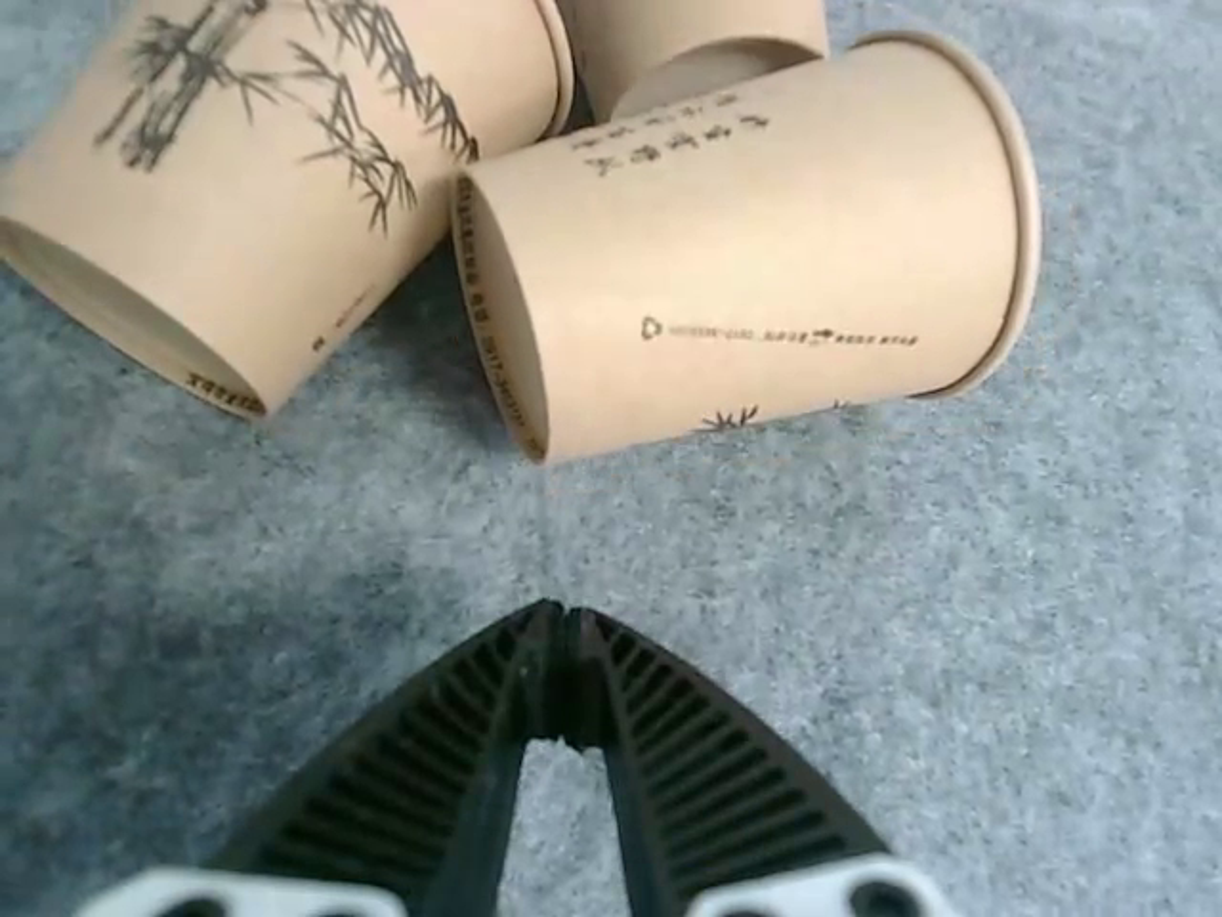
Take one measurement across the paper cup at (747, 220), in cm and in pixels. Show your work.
True span ~ 5.7 cm
Edges: (725, 92), (781, 415)
Span in the image = sqrt((781 - 725)**2 + (415 - 92)**2) = 328 px
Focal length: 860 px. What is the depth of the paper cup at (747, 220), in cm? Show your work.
Distance from the camera = focal length * true span / span in the image = 860 * 5.7 / 328 = 14.9 cm
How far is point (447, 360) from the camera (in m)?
0.187
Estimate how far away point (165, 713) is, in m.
0.149
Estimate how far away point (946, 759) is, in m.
0.174
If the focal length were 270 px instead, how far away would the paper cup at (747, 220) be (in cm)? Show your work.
Distance from the camera = focal length * true span / span in the image = 270 * 5.7 / 328 = 4.7 cm
